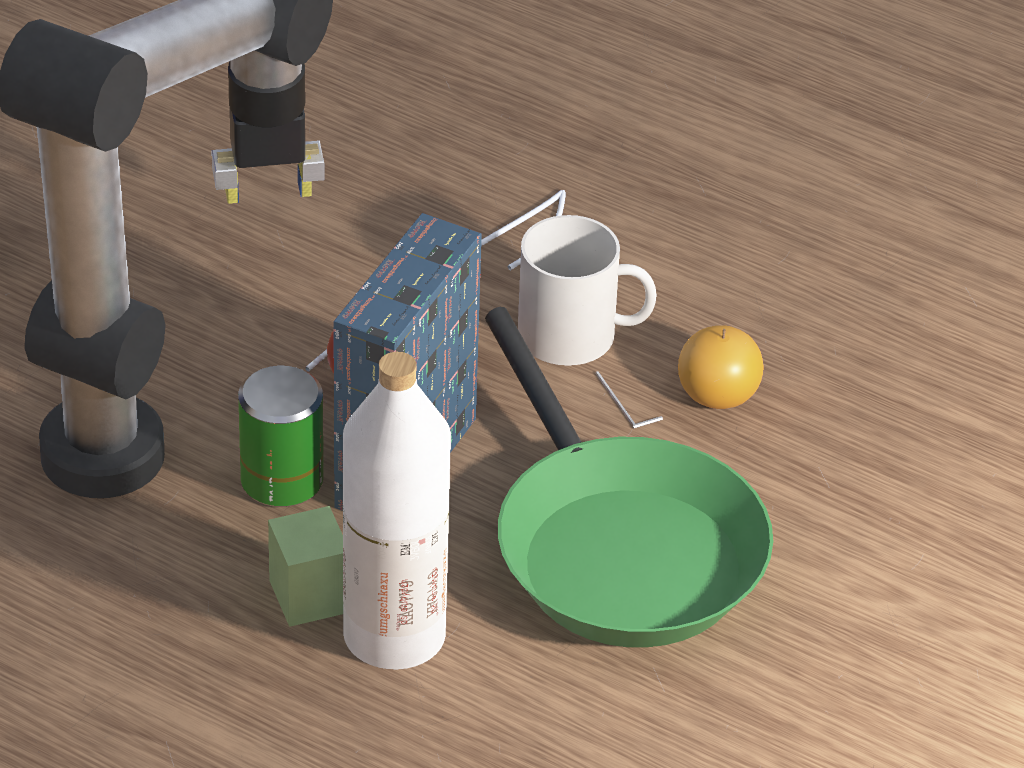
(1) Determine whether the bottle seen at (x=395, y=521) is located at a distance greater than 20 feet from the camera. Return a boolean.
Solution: false
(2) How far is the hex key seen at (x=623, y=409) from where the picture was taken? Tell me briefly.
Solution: 11.0 feet from the camera.
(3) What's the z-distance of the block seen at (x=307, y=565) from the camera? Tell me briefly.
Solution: 10.2 feet from the camera.
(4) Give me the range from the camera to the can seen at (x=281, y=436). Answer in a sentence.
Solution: I'd estimate 10.5 feet.
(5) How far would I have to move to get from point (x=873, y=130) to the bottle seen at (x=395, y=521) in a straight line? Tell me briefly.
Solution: approx 2.9 feet
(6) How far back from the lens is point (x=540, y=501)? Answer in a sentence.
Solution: Point (x=540, y=501) sits about 10.7 feet away.
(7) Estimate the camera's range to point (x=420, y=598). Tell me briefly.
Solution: Roughly 10.1 feet.
